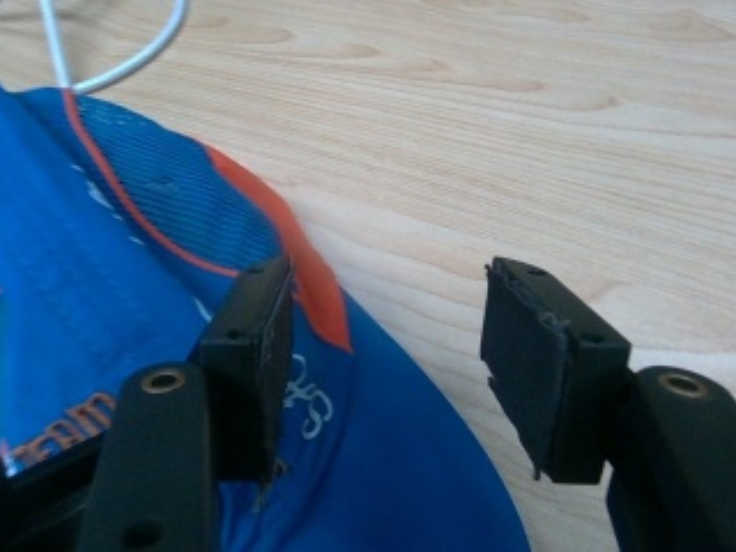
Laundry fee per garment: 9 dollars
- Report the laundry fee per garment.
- 9 dollars
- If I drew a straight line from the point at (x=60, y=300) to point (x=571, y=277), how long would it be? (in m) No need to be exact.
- about 0.17 meters
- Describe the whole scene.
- A blue fabric item with orange trim and some lettering lies on a light wood-grain surface. Two black gripper jaws reach in from the bottom, one over the fabric and one to its right. A white cable curves in at the top left.
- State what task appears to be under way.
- The open gripper seems to be about to grasp or move the blue fabric item.
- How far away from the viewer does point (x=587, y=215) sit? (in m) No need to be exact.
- about 0.21 meters
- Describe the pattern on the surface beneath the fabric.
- Light wood grain
